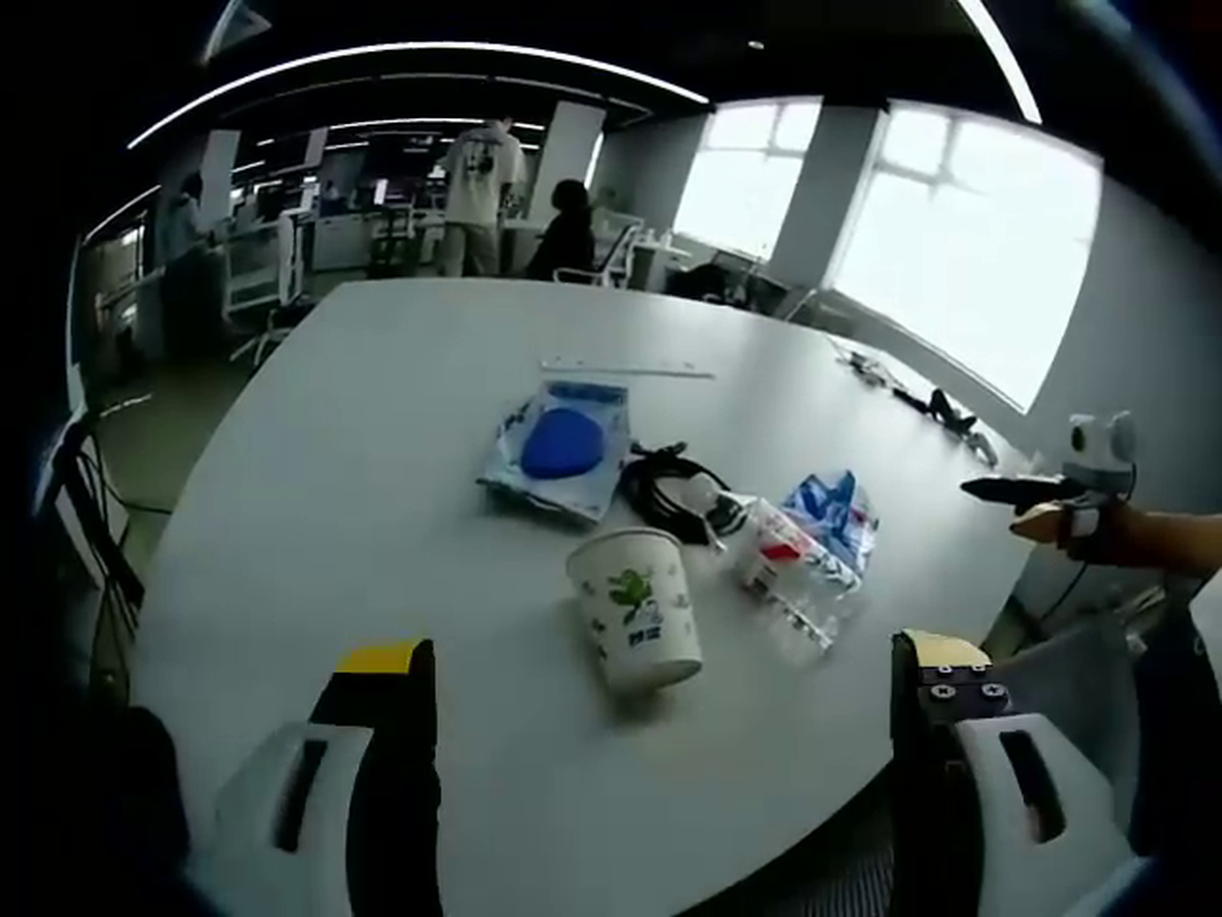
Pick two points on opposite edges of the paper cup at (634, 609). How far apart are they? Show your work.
Physical size: about 5.9 cm
Edge pixels: (585, 620), (690, 598)
Apparent size = sqrt((690 - 585)^2 + (620 - 598)^2) = 107 px
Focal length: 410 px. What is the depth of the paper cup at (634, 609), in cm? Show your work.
Distance = focal length * physical size / apparent size = 410 * 5.9 / 107 = 22.6 cm
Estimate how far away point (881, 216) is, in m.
2.08
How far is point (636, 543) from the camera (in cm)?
22.8
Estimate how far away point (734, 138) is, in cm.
308.6
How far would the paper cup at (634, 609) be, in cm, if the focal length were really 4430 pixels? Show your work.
Distance = focal length * physical size / apparent size = 4430 * 5.9 / 107 = 244.3 cm
